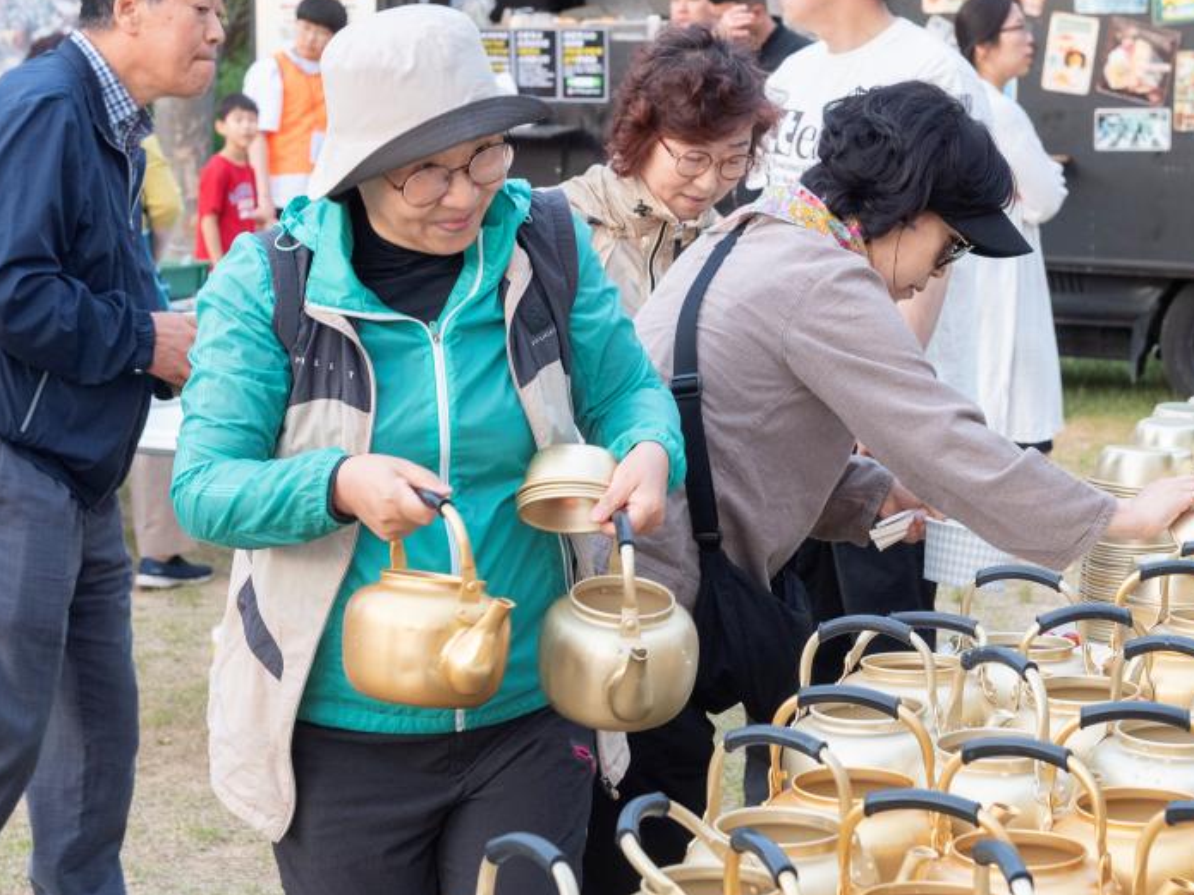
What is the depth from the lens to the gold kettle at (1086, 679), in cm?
235.5
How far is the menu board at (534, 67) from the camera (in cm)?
963.3
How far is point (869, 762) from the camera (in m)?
2.072
